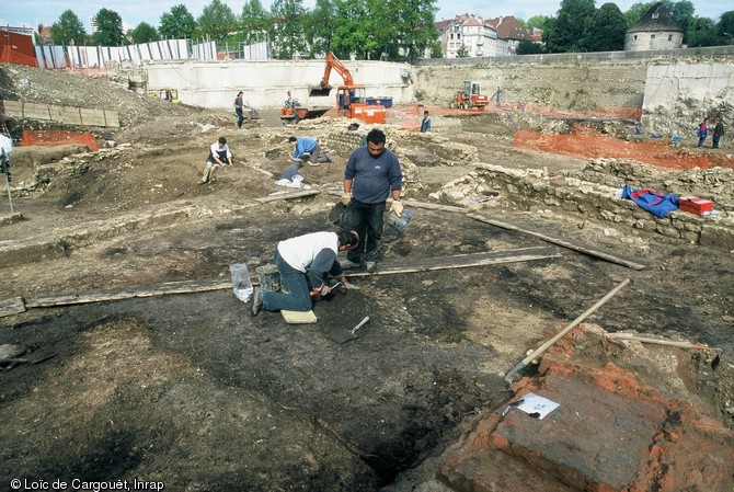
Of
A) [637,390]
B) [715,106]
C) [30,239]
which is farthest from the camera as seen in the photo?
[715,106]

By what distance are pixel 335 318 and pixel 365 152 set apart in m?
2.29

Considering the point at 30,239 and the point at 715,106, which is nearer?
the point at 30,239

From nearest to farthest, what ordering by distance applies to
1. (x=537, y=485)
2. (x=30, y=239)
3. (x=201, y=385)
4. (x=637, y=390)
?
1. (x=537, y=485)
2. (x=637, y=390)
3. (x=201, y=385)
4. (x=30, y=239)

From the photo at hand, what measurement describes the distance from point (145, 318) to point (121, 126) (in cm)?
1934

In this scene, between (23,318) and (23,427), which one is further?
(23,318)

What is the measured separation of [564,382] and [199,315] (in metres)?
3.91

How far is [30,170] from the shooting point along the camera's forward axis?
1407 centimetres

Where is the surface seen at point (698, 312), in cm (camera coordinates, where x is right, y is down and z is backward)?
(382, 77, -573)

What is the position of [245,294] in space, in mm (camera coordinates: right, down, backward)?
(-1460, 581, -5996)

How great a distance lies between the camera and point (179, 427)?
3818 millimetres

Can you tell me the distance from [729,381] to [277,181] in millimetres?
9438

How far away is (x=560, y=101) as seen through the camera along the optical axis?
3322 cm

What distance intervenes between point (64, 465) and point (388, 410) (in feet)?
7.76

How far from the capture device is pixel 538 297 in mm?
6141

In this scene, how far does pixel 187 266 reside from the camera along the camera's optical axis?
731cm

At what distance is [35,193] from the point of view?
1240cm

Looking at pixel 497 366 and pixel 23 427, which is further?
pixel 497 366

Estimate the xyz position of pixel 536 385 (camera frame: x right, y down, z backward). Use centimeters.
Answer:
(133, 109, -391)

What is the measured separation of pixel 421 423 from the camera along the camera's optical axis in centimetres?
389

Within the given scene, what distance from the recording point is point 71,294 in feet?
19.9

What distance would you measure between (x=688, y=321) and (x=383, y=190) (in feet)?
12.6

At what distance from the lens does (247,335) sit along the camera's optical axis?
5227 millimetres
